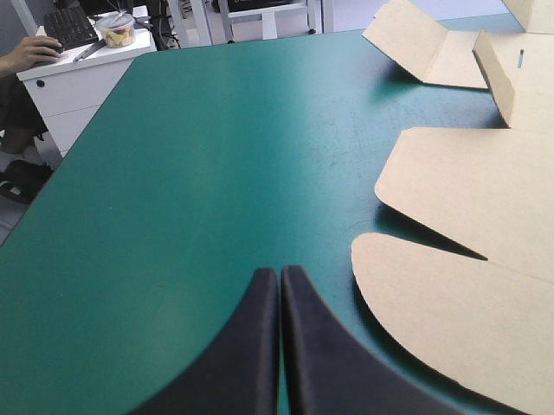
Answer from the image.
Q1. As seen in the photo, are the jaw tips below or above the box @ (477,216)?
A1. Below.

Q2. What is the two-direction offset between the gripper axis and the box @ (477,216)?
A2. Right by 17.1cm, down by 8.0cm.

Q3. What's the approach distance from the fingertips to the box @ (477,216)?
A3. 22.7cm.

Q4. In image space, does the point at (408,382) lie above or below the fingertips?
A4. Below.

